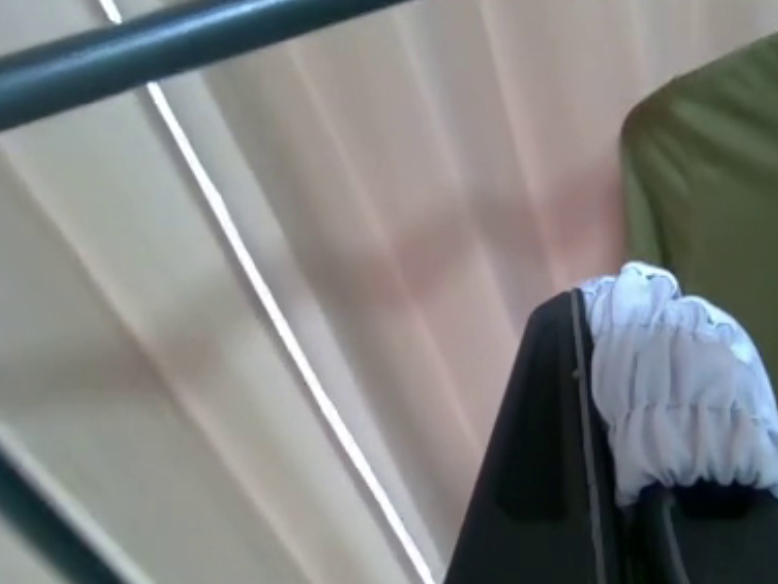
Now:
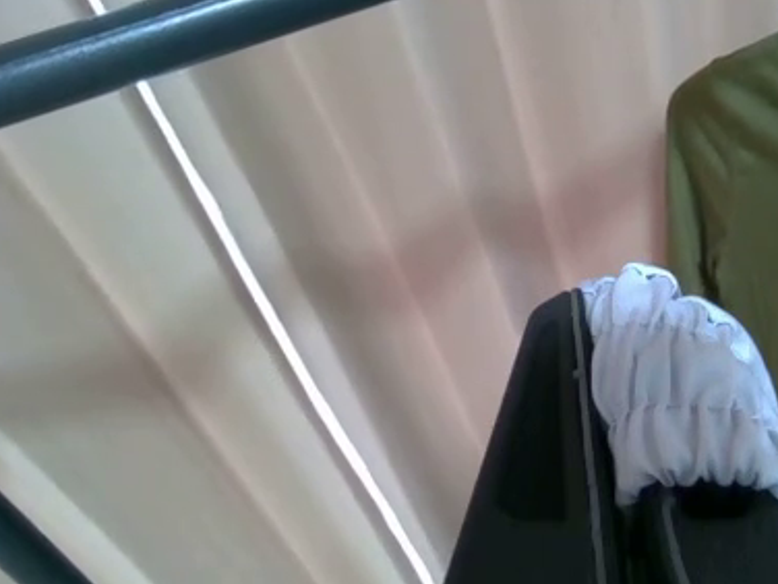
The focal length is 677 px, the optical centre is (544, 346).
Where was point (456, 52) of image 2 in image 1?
[454, 57]
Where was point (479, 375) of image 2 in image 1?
[475, 373]
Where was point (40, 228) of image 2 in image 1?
[50, 224]
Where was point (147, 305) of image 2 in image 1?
[153, 300]
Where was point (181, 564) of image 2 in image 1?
[181, 557]
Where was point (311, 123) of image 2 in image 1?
[314, 123]
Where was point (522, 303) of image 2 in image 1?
[517, 302]
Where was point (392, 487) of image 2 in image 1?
[389, 482]
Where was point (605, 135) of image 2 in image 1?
[598, 138]
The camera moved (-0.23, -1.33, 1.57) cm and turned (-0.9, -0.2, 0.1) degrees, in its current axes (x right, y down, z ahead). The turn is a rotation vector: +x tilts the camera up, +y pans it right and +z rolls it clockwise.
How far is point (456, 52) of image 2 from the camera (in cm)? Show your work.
In image 1: (454, 57)
Lens distortion: small
With the camera's turn undone = (454, 57) rotated by (0.9, 0.2, -0.1) degrees = (455, 45)
Shift in y = 45 - 52 = -7 px, too small to triangulate
Estimated depth: about 51.0 cm
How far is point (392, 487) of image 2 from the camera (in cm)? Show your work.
In image 1: (389, 482)
Lens distortion: small
With the camera's turn undone = (389, 482) rotated by (0.9, 0.2, -0.1) degrees = (392, 471)
Shift in y = 471 - 487 = -16 px
Pixels from centre = 471 - 346 = 125 px
Depth = (focal length * move down - pixels from centre * move ahead) / shift = (677 * (-1.33) - 125 * 1.57) / (-16) = (-900.41 - 196.25) / (-16) = -1096.66 / (-16) = 68.5 cm
